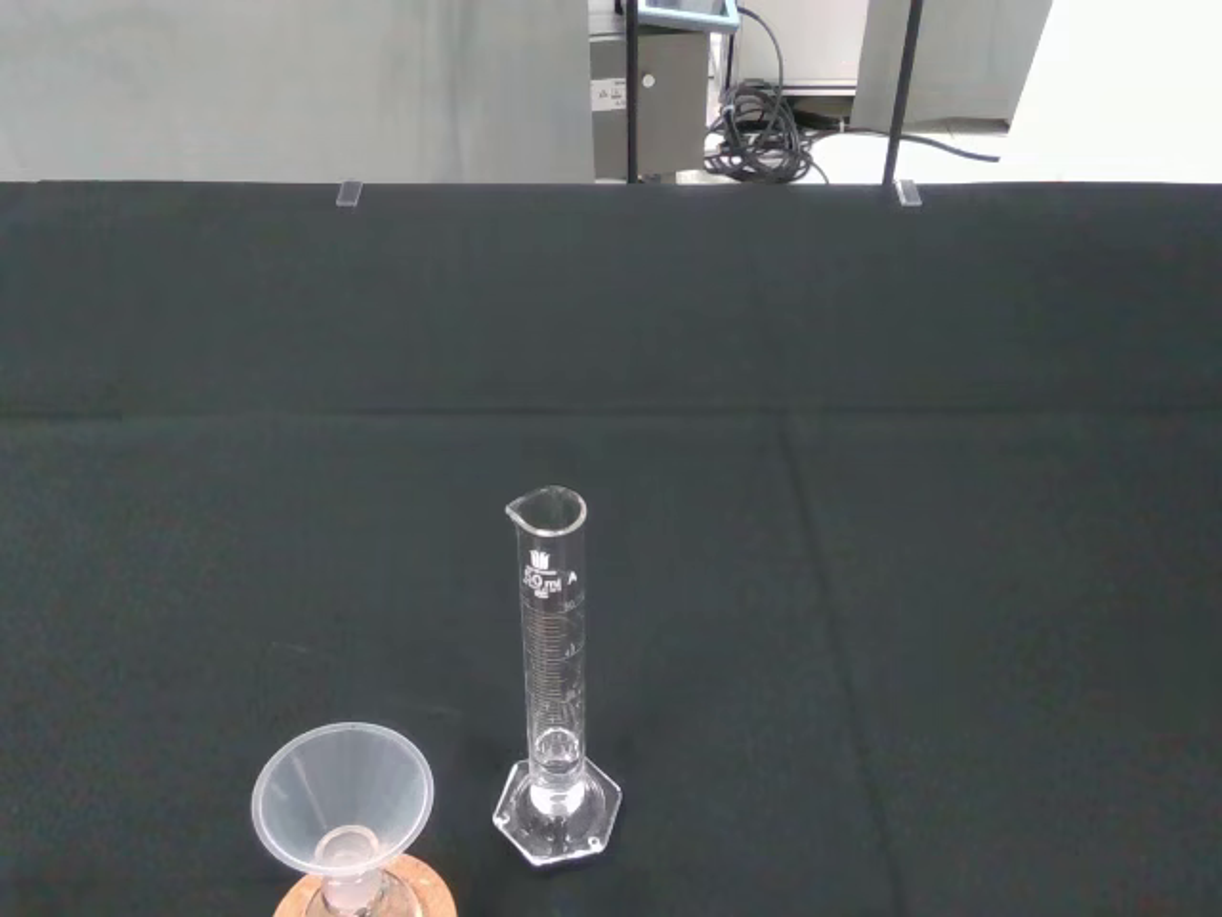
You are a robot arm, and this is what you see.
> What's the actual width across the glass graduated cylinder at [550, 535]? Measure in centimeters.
2.5 cm.
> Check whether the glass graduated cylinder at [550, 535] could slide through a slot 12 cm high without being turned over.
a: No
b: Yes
a
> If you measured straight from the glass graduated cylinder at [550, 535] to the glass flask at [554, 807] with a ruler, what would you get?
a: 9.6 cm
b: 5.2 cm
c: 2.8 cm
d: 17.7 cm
d
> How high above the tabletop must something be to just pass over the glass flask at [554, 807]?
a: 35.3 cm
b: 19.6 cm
b
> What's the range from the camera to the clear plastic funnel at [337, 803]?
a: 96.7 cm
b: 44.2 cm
b
